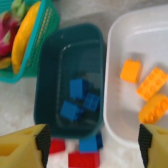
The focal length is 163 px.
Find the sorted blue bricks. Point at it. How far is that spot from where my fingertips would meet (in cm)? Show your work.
Where the fingertips would meet: pixel (95, 132), depth ≈ 9.3 cm
Sorted blue bricks: pixel (70, 110), depth ≈ 35.4 cm
Forward = object depth − fingertip depth = 35.4 − 9.3 = 26.1 cm
Right of the fingertips ≈ -5.3 cm
Down from the fingertips ≈ 5.1 cm
Straight-line distance = √(forward² + right² + down²) = √(26.1² + (-5.3)² + 5.1²) = 27.1 cm
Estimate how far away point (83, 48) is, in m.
0.420
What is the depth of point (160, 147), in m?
0.067
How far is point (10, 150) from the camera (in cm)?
7.0
